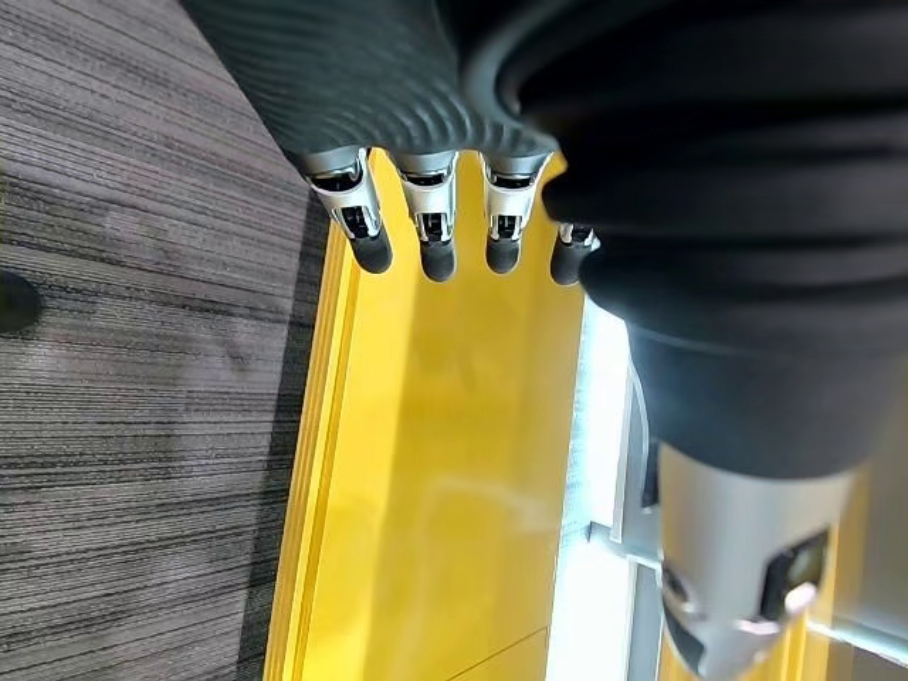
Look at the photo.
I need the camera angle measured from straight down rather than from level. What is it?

46 degrees

